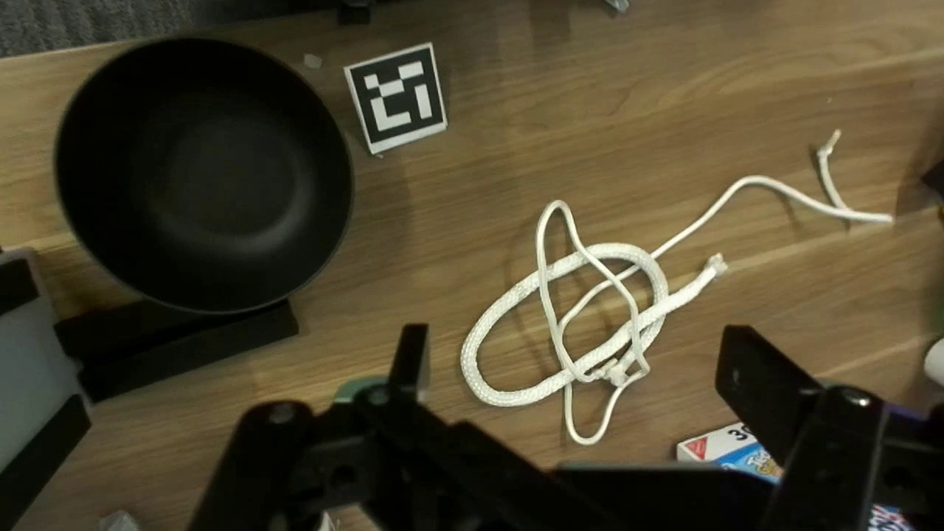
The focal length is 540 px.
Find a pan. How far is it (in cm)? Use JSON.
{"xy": [204, 181], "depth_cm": 40.1}
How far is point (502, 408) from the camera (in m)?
0.507
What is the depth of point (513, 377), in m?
0.502
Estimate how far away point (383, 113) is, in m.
0.418
